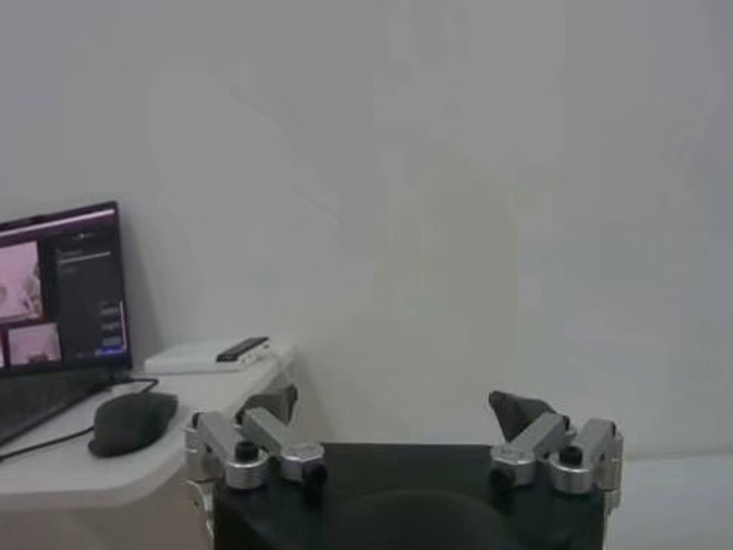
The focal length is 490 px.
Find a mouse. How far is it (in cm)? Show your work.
Location: (136, 423)
Edges: (93, 433), (177, 410)
Span in the image = √((177 − 93)² + (433 − 410)²) = 87 px
Actual span ≈ 7.9 cm
Distance = focal length × actual span ÷ span in the image = 490 × 7.9 ÷ 87 = 44.5 cm
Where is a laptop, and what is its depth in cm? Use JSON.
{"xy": [32, 292], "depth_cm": 75.2}
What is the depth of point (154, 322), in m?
0.760
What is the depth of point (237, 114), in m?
0.684
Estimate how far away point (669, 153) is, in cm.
57.8
